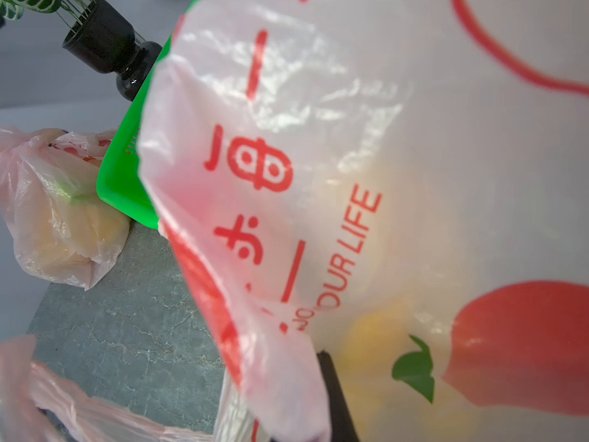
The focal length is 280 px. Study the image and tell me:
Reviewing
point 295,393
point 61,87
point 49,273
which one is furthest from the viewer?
point 61,87

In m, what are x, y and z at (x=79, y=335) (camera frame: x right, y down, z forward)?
(-0.343, 0.170, 0.468)

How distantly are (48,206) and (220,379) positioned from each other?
0.342 metres

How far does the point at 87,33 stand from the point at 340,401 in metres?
0.524

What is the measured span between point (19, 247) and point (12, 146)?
0.135 metres

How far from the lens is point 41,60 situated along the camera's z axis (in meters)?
0.594

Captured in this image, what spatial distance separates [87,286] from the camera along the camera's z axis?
0.487 m

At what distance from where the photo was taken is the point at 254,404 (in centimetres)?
6.9

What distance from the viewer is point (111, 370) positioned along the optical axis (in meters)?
0.388

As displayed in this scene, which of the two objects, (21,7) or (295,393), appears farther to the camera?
(21,7)

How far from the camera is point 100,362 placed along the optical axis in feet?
1.337

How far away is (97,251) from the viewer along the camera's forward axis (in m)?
0.460

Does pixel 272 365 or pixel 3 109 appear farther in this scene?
pixel 3 109

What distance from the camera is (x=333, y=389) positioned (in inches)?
2.98

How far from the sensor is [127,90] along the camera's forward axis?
46.0 centimetres

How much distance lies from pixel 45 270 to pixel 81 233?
0.295 ft

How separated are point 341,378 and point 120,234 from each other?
1.525ft

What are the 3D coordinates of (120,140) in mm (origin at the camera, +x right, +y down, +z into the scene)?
(-231, -101, 383)

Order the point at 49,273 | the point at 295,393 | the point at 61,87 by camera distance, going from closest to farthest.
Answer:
1. the point at 295,393
2. the point at 49,273
3. the point at 61,87

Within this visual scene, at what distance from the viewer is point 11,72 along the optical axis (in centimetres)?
56.4

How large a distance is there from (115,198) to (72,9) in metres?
0.289

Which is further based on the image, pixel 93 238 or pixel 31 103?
pixel 31 103

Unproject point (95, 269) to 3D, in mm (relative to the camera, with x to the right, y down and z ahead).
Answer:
(-328, 75, 482)
